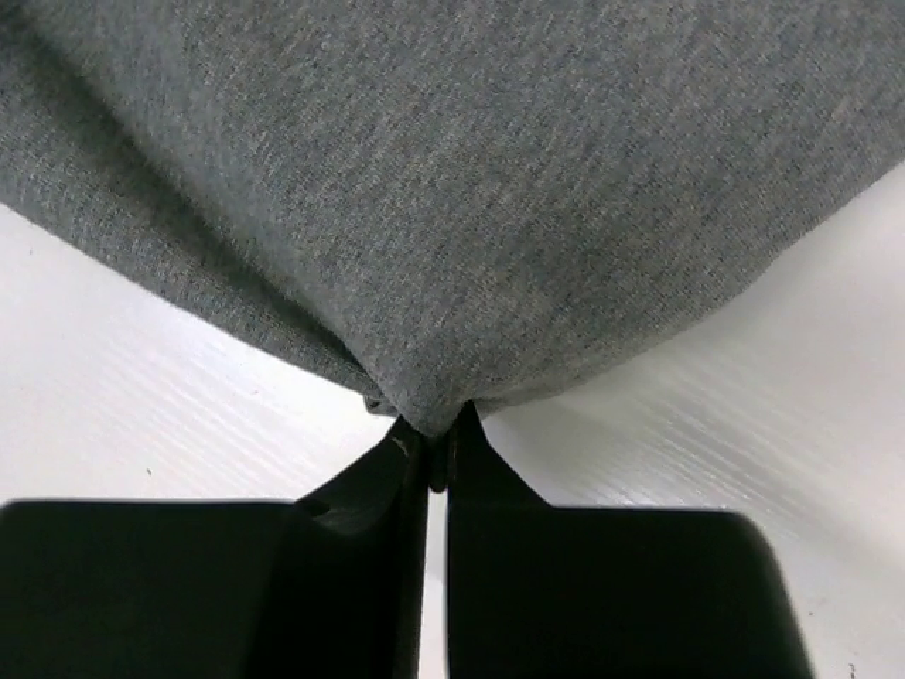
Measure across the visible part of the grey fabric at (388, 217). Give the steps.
Actual size ≈ 18.3 cm
Edge pixels: (28, 217), (826, 217)
Size in pixels = 826 - 28 = 798 px
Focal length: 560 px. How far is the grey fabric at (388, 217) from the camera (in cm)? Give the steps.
Distance from the camera = focal length × actual size / size in pixels = 560 × 18.3 / 798 = 12.8 cm
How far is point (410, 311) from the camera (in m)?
0.121
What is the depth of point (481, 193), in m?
0.122
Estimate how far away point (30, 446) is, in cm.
19.7
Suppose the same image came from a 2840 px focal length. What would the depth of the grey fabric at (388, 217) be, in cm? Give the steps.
Distance from the camera = focal length × actual size / size in pixels = 2840 × 18.3 / 798 = 65.1 cm
